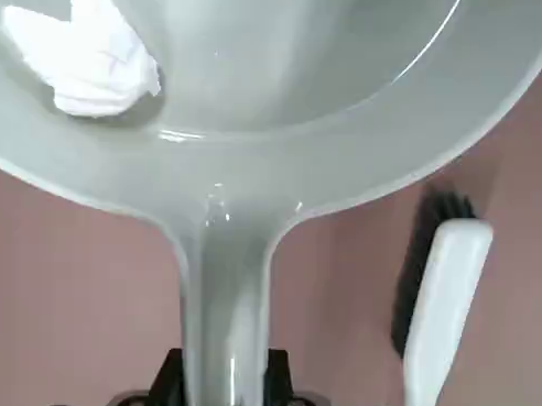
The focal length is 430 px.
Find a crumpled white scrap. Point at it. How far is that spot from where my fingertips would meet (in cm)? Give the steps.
Where the fingertips would meet: pixel (229, 371), depth ≈ 15.6 cm
Crumpled white scrap: pixel (87, 52), depth ≈ 16.4 cm
Forward = object depth - fingertip depth = 16.4 - 15.6 = 0.8 cm
Right of the fingertips ≈ -5.5 cm
Down from the fingertips ≈ -12.1 cm
Straight-line distance = √(forward² + right² + down²) = √(0.8² + (-5.5)² + (-12.1)²) = 13.3 cm
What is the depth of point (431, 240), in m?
0.347
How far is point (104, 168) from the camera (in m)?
0.154
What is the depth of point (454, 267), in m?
0.301
